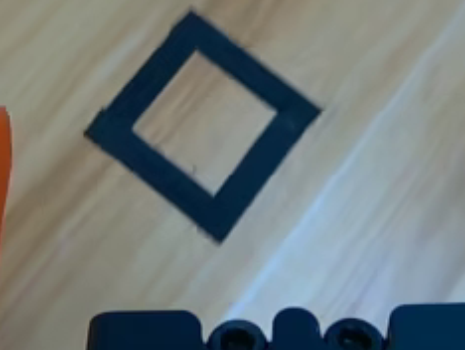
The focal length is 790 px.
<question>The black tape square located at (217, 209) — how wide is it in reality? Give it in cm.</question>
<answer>10.0 cm</answer>
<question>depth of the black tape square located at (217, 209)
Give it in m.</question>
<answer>0.452 m</answer>
